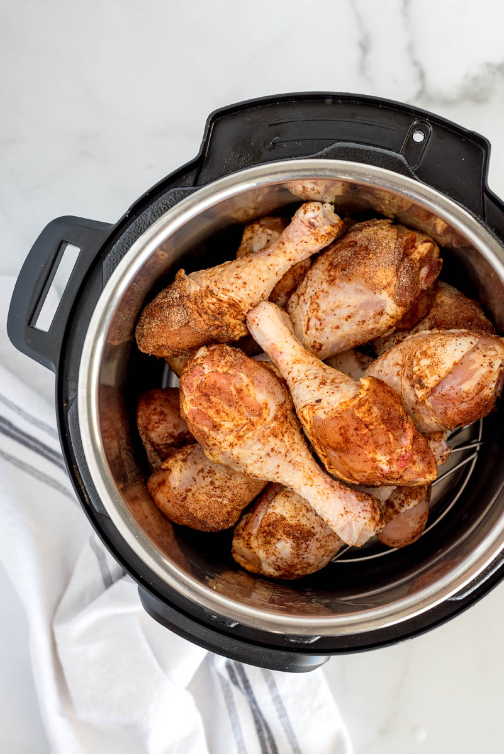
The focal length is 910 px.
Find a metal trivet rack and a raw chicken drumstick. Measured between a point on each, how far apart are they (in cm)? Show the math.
Metal trivet rack: at (440, 490), depth ≈ 54.4 cm
Raw chicken drumstick: at (230, 288), depth ≈ 48.2 cm
Difference in the image plane ≈ 16.8 cm
Depth difference = 54.4 − 48.2 = 6.2 cm
Total distance = √(difference in the image plane² + depth difference²) = √(16.8² + 6.2²) = 17.9 cm
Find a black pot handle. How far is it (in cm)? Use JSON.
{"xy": [41, 283], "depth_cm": 46.5}
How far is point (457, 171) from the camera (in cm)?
45.4
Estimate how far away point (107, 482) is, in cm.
46.7
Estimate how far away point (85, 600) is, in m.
0.599
